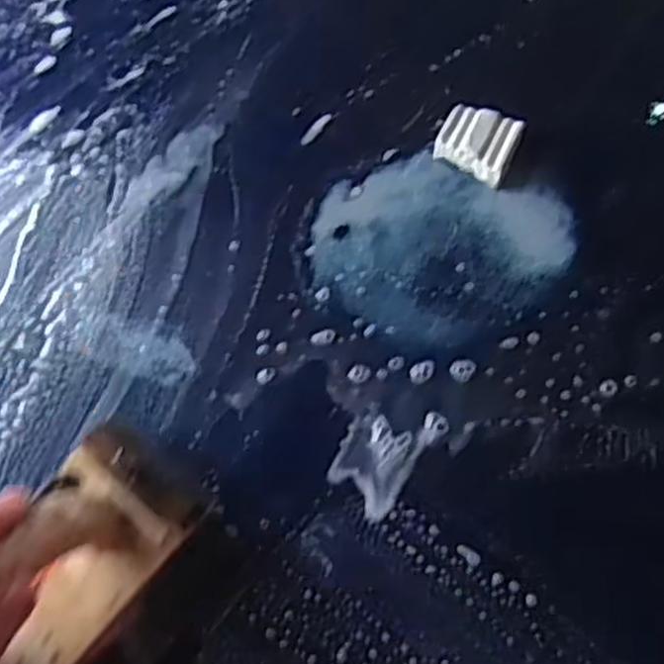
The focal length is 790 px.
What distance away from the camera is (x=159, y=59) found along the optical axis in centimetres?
64.2

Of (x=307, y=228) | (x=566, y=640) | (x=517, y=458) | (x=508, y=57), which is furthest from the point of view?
(x=508, y=57)

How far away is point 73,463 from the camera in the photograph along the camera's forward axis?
0.429 metres

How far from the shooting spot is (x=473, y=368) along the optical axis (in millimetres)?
449

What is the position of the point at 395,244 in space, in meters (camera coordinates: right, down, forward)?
(0.041, -0.055, 0.505)

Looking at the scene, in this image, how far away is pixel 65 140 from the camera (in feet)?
1.952

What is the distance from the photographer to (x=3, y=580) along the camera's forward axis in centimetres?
35.1

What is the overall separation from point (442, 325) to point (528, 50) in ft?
0.865

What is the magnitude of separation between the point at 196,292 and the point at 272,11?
0.958 feet

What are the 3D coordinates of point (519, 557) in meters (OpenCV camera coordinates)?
(0.096, 0.115, 0.392)

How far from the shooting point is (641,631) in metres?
0.370

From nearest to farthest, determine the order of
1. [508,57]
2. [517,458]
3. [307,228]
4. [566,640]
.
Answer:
[566,640], [517,458], [307,228], [508,57]

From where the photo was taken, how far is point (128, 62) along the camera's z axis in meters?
0.644

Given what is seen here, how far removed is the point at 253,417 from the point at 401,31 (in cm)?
35.4

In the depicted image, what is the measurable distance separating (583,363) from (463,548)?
0.130 metres

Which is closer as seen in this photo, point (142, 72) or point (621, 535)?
point (621, 535)

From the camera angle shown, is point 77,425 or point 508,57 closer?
point 77,425

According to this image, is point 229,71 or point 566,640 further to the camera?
point 229,71

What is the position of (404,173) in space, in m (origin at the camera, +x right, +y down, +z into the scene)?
(0.049, -0.107, 0.542)

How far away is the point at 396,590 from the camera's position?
1.281ft

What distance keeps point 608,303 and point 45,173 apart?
0.398 m

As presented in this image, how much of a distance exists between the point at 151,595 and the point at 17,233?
0.915ft

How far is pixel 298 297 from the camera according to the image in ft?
1.598
